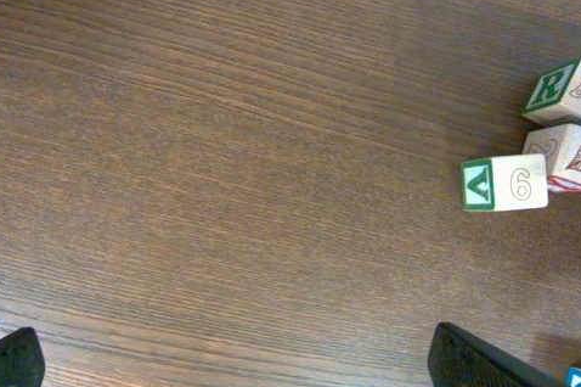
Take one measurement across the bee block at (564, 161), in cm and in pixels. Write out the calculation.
Actual size ≈ 3.9 cm
Edge pixels: (554, 191), (576, 126)
Size in the image = √((576 - 554)² + (191 - 126)²) = 69 px
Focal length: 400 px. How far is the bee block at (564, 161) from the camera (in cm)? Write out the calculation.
Depth = focal length × actual size / size in the image = 400 × 3.9 / 69 = 22.6 cm
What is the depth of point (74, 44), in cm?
24.2
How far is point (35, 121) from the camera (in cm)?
24.1
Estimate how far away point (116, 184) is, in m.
0.242
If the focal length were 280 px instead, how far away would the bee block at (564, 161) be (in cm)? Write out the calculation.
Depth = focal length × actual size / size in the image = 280 × 3.9 / 69 = 15.8 cm
